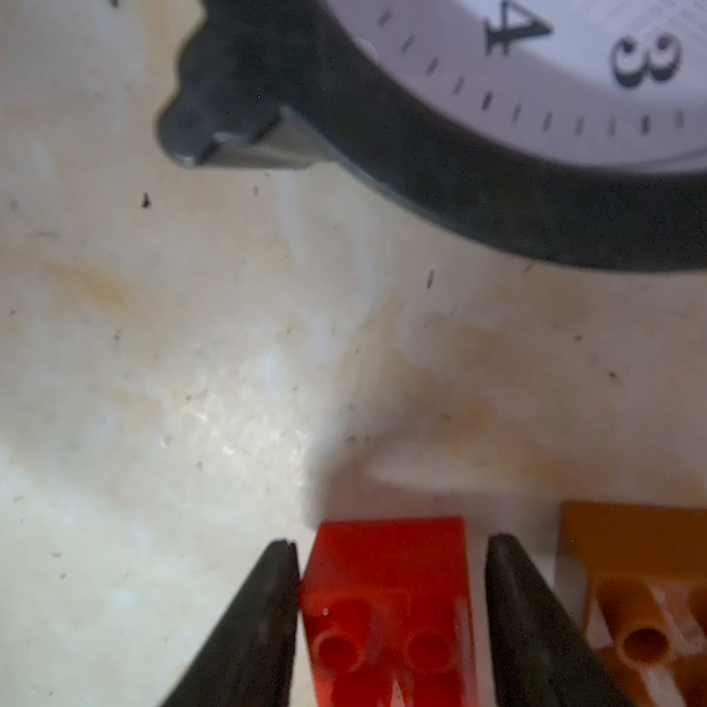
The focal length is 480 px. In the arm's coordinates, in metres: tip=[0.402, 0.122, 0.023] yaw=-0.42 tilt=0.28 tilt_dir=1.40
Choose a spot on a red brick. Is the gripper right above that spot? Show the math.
Red brick: at (393, 628)
Going straight down, the gripper lands at: (386, 583)
Error right in the image ≈ 0.002 m
Error up in the image ≈ -0.001 m
Image right, in the arm's axes = (cos(yaw), sin(yaw)) = (cos(-0.42), sin(-0.42)) = (0.913, -0.408)
Image up, in the arm's axes = (-sin(yaw), cos(yaw)) = (0.408, 0.913)
Move = error right · image right + error up · image up = 0.002 · (0.913, -0.408) + (-0.001) · (0.408, 0.913) = (0.001, -0.002) m
New position = tip + move = (0.402, 0.122) + (0.001, -0.002) = (0.403, 0.120) m
Distance to move = √(0.001² + (-0.002)²) = 0.002 m
Lined up (within 0.02 m)? 0.002 < 0.02, so yes
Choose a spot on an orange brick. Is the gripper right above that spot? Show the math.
Orange brick: at (668, 577)
Going straight down, the gripper lands at: (386, 583)
Error right in the image ≈ 0.049 m
Error up in the image ≈ 0.011 m
Image right, in the arm's axes = (cos(yaw), sin(yaw)) = (cos(-0.42), sin(-0.42)) = (0.913, -0.408)
Image up, in the arm's axes = (-sin(yaw), cos(yaw)) = (0.408, 0.913)
Move = error right · image right + error up · image up = 0.049 · (0.913, -0.408) + 0.011 · (0.408, 0.913) = (0.049, -0.010) m
New position = tip + move = (0.402, 0.122) + (0.049, -0.010) = (0.451, 0.112) m
Distance to move = √(0.049² + (-0.010)²) = 0.050 m
Lined up (within 0.02 m)? 0.050 ≥ 0.02, so no
